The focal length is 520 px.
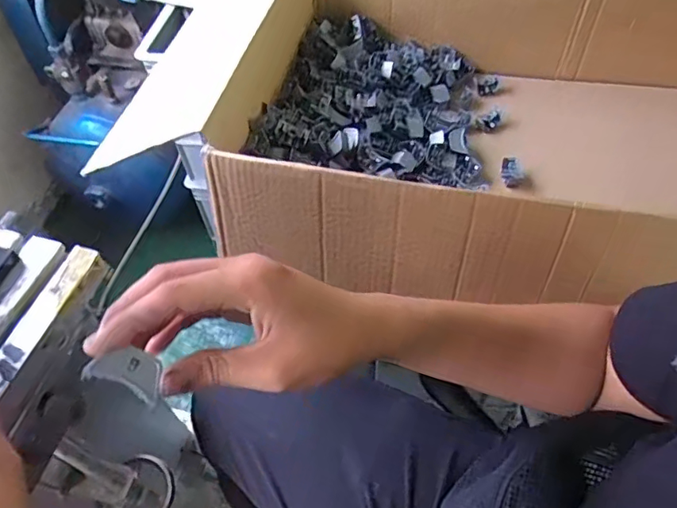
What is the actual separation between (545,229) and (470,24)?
512 millimetres

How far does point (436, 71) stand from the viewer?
770 mm

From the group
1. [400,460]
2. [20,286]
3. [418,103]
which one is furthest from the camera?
[418,103]

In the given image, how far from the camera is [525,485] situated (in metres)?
0.37

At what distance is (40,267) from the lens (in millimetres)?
355

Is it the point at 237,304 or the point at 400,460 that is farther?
the point at 400,460

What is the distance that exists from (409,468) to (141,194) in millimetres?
977

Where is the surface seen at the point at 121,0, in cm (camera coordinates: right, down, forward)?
(-43.5, -50.8, 103.4)

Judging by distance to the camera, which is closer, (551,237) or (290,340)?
(290,340)

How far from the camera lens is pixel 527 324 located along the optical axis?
14.67 inches

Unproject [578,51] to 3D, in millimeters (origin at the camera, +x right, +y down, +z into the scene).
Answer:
(378, -318, 812)

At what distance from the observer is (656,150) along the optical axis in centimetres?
86.4

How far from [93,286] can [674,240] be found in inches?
17.90

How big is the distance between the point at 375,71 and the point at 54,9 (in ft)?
3.22

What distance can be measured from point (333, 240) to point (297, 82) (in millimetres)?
285

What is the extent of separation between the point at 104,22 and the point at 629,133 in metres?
1.16

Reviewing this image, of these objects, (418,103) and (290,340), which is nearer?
(290,340)

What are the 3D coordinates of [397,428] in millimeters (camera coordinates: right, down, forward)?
(59, 176, 523)

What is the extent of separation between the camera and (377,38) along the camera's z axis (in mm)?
793

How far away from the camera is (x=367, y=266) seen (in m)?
0.54

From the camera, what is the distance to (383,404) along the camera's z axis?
0.53 m

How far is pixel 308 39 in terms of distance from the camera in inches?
29.74

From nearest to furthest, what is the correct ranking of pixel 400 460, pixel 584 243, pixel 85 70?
pixel 584 243
pixel 400 460
pixel 85 70
